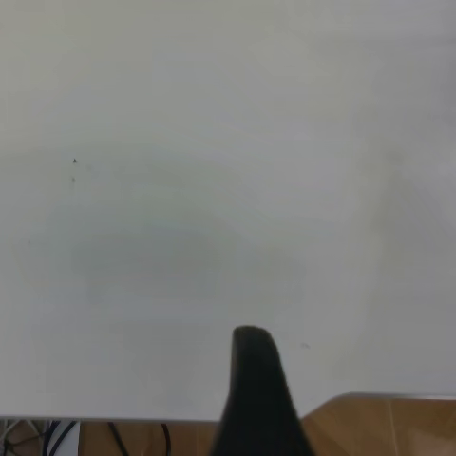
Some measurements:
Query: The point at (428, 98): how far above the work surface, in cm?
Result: 0.0 cm.
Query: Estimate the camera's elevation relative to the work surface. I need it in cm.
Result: 48.3 cm.
